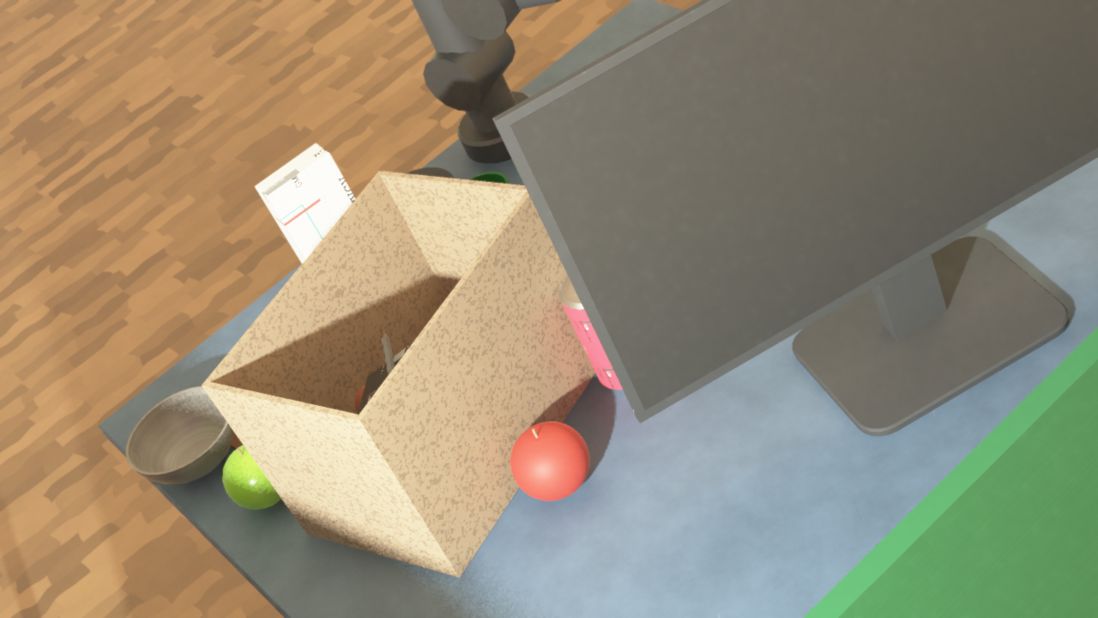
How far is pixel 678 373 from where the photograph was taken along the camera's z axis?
1483 mm

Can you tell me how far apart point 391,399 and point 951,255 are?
1.862ft

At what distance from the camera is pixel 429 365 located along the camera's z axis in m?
1.495

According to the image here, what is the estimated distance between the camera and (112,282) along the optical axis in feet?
12.525

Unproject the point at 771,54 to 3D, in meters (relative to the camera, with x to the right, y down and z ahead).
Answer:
(0.177, -0.203, 1.342)

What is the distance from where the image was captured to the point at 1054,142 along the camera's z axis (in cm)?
150.2

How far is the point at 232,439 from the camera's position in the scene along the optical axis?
1800 millimetres

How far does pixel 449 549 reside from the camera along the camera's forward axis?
1.550 metres

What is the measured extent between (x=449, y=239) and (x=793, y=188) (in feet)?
1.406

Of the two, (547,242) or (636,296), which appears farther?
(547,242)

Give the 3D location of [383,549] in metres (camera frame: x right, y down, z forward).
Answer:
(-0.159, 0.230, 1.614)

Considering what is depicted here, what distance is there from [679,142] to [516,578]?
446 mm

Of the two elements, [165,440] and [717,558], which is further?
[165,440]

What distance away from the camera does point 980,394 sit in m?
1.502

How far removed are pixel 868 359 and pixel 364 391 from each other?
0.479 metres

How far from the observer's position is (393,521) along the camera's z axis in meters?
1.551

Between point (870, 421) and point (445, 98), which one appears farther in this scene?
point (445, 98)
